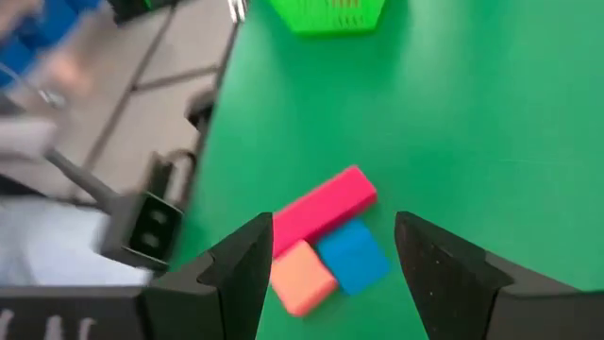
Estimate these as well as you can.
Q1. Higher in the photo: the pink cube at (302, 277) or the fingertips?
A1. The fingertips

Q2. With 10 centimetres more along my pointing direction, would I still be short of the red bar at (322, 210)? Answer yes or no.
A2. No

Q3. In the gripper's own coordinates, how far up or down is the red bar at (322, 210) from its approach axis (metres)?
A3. 0.033 metres down

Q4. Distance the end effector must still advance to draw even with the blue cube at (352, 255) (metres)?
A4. 0.047 metres

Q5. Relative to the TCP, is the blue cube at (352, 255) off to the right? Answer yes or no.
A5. Yes

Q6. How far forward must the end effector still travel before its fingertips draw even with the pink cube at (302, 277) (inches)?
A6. 1.7 inches

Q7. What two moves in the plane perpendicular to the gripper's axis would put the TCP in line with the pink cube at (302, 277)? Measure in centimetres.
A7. 1.1 centimetres left, 6.0 centimetres down

